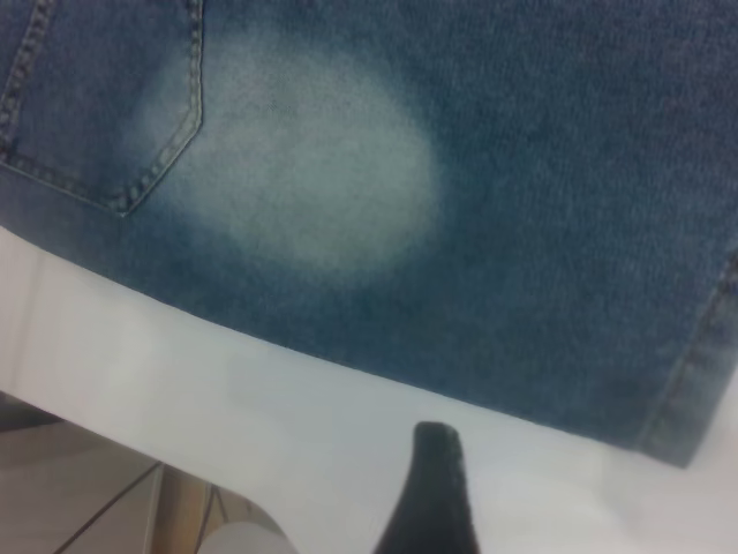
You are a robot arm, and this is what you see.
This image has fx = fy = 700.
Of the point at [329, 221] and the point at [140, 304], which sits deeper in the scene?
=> the point at [140, 304]
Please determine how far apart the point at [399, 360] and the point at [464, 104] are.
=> approx. 111 mm
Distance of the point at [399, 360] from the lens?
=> approx. 302 mm
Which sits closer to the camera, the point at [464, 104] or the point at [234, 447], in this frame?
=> the point at [464, 104]
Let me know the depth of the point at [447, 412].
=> approx. 293 mm
